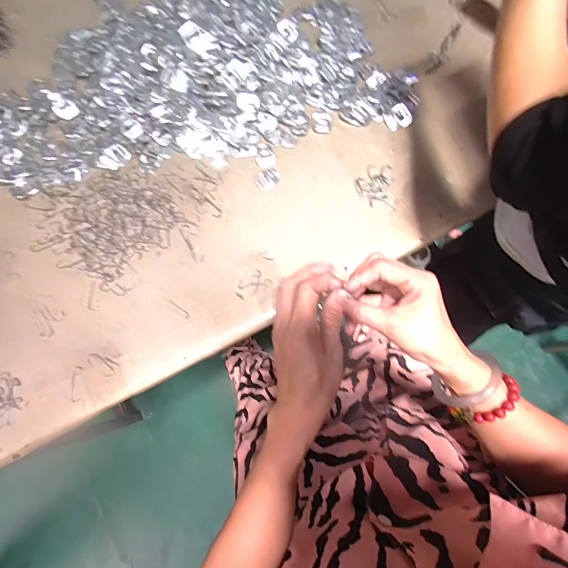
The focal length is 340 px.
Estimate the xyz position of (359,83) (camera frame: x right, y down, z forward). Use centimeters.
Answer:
(12.4, -32.9, 55.7)

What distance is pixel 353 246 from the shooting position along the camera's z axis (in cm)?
49.9

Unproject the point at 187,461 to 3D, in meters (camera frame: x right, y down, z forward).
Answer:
(-0.302, 0.558, 1.063)

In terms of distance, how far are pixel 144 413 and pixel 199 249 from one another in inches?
34.02

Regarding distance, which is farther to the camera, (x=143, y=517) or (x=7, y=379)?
(x=143, y=517)

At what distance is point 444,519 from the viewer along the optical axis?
290 mm

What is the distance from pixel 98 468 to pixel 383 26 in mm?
1387

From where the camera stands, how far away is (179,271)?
477mm

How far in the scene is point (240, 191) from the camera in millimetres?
509

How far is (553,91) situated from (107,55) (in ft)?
2.03

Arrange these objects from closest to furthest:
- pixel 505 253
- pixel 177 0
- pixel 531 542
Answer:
pixel 531 542, pixel 505 253, pixel 177 0

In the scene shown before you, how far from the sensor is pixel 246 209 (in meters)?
0.50

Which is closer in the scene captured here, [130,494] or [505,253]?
[505,253]

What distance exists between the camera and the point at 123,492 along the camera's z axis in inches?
42.12

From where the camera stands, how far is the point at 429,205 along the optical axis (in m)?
0.51

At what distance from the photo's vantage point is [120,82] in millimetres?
526

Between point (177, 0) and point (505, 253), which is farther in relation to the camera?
point (177, 0)

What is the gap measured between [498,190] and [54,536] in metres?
1.45

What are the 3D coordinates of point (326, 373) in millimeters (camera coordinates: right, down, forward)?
(33, 72, 270)

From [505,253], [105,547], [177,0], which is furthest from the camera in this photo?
[105,547]

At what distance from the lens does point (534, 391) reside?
1203 millimetres

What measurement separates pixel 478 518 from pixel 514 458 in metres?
0.09

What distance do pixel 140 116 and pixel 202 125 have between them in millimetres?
98
